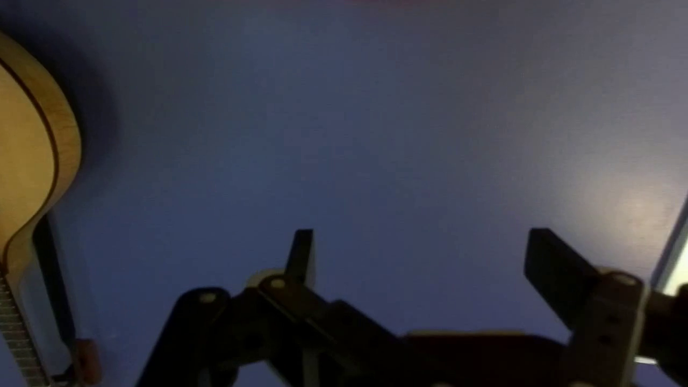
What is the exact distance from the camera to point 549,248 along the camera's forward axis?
144mm

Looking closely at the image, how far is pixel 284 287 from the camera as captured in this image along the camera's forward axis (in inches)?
4.45

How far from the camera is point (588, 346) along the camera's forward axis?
82 mm

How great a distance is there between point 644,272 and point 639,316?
663 mm

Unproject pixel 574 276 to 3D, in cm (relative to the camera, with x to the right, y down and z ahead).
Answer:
(7.3, 2.6, 12.7)

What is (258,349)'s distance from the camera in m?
0.116

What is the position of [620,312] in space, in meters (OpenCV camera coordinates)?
(0.065, 0.028, 0.094)

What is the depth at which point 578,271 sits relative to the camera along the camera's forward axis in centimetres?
12.6

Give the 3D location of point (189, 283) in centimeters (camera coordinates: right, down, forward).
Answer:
(-25.5, 14.4, 64.1)

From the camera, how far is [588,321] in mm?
91

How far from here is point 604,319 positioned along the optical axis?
9.1 centimetres

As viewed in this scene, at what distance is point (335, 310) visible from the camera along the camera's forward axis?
9.8 centimetres

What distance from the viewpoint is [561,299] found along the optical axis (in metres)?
0.134
